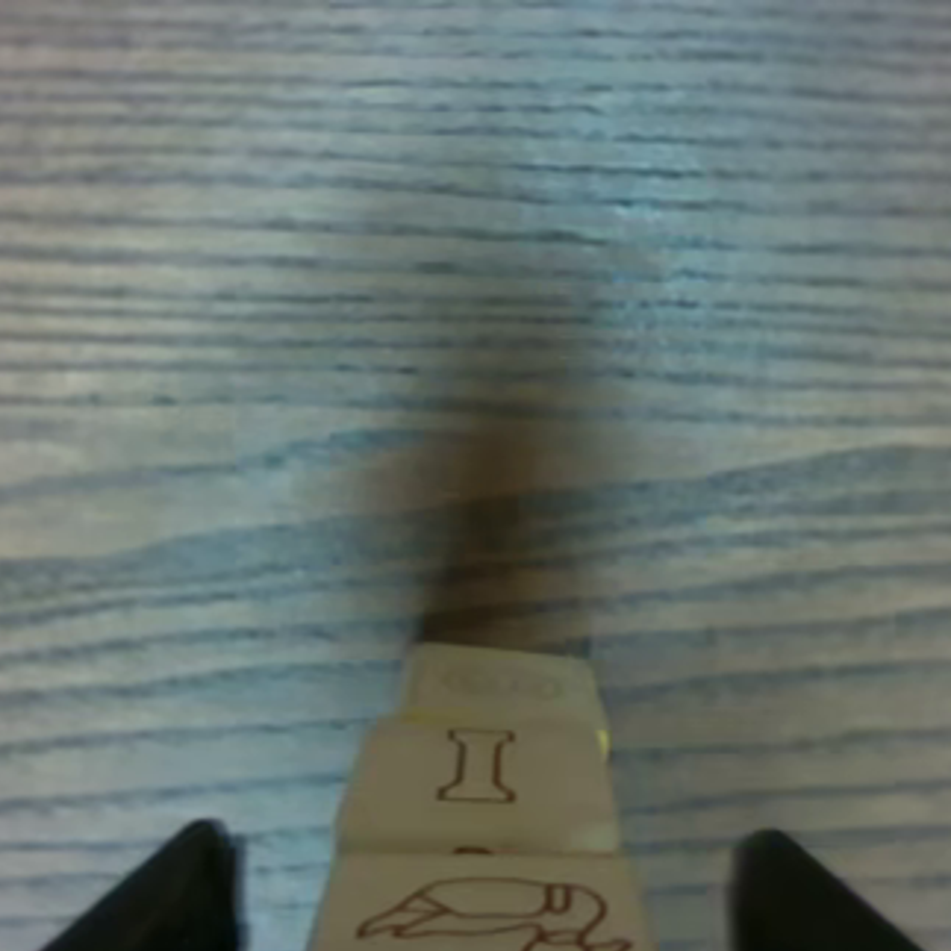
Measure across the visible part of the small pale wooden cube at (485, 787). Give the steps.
Actual size ≈ 3.0 cm
Endpoints: (348, 787), (610, 787)
Size in pixels = 610 − 348 = 262 px
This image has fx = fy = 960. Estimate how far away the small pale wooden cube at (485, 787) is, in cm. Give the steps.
Distance = focal length × actual size ÷ size in pixels = 960 × 3.0 ÷ 262 = 11.0 cm
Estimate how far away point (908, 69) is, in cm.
14.2
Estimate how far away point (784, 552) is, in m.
0.15
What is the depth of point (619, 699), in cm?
16.0
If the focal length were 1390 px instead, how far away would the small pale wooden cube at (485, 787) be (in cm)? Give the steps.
Distance = focal length × actual size ÷ size in pixels = 1390 × 3.0 ÷ 262 = 15.9 cm
